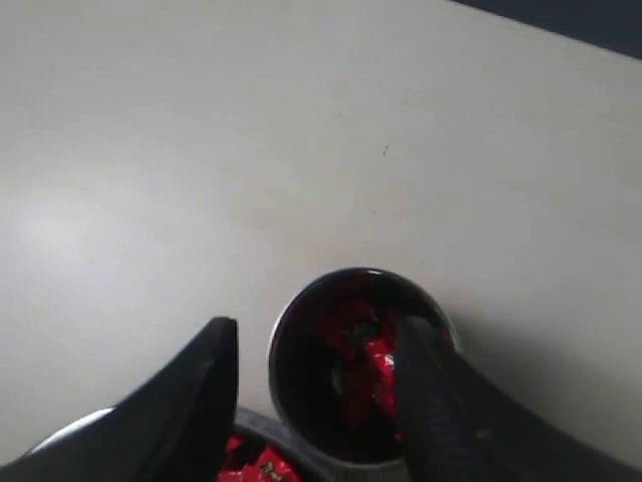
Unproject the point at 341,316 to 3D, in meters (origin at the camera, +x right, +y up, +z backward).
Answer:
(0.009, -0.041, -0.207)

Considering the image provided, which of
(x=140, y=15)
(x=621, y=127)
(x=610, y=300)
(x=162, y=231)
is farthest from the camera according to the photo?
(x=140, y=15)

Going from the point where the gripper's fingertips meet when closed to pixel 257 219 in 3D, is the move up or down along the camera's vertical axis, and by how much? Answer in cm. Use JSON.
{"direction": "up", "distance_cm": 3.2}

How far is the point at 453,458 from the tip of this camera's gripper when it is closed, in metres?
0.049

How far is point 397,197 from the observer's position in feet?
0.857

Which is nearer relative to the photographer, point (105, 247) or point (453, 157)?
point (453, 157)

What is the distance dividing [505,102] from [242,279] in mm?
169

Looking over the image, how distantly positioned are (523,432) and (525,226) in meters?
0.188

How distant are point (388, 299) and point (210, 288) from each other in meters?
0.114

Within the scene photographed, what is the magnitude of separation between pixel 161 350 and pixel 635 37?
0.971 feet

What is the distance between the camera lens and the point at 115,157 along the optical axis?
31.0 cm

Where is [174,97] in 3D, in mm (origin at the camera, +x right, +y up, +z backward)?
(-92, 77, -313)

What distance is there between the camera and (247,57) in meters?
0.310

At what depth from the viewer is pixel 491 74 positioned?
0.887 ft

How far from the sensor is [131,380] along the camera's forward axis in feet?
0.867

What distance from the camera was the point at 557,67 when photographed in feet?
0.864

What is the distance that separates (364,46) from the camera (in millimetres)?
293

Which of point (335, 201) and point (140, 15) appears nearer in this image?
point (335, 201)

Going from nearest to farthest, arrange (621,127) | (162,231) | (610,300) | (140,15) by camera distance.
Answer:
(610,300), (621,127), (162,231), (140,15)

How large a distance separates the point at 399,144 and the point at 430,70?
0.047 m

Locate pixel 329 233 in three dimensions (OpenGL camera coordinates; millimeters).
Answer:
(5, -7, -264)

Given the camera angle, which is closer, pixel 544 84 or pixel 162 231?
pixel 544 84

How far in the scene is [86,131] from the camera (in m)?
0.321

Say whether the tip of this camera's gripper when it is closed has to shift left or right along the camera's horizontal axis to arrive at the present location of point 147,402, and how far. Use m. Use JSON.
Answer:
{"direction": "left", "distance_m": 0.027}

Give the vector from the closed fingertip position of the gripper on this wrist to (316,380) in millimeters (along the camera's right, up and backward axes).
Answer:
(-1, -36, -89)

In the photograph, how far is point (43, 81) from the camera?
34.3cm

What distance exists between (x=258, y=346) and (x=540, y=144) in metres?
0.177
